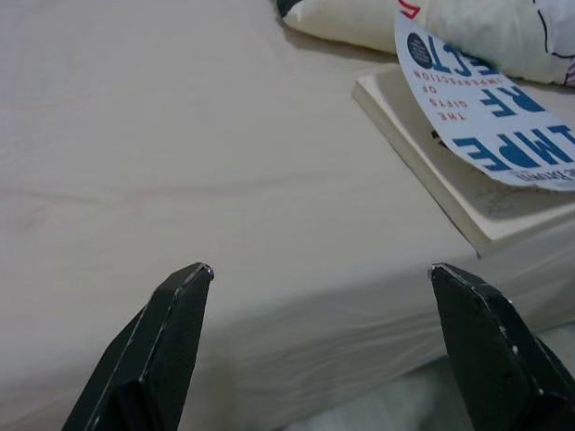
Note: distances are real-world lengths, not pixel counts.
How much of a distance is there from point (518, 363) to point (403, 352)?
299mm

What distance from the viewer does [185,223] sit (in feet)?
0.950

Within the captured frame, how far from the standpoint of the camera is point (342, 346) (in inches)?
11.64

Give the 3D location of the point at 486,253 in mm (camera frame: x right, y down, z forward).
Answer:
(141, 27, 265)

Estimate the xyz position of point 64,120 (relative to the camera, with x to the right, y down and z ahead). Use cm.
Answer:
(-21.8, -9.4, 37.1)

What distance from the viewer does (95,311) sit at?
25.4 centimetres

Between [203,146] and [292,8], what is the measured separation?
195 mm

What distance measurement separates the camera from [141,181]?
317 millimetres

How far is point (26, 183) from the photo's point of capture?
324 mm

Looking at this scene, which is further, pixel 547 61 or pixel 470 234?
pixel 547 61

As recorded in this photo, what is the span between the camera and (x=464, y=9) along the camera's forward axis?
13.46 inches

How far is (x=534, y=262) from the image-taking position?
280 millimetres

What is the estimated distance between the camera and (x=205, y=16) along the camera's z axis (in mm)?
477

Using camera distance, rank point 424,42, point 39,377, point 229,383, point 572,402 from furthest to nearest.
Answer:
point 424,42 → point 229,383 → point 39,377 → point 572,402

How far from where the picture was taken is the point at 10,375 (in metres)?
0.247

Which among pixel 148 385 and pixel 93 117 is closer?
pixel 148 385

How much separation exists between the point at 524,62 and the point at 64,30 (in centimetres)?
53.2

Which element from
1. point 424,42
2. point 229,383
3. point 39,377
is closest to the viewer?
point 39,377

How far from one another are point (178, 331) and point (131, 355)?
0.014 m

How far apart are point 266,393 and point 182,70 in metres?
0.335

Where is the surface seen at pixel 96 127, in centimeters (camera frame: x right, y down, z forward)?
(-18.2, -8.4, 36.1)

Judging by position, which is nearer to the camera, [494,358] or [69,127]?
[494,358]

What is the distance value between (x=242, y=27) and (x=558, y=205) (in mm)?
383
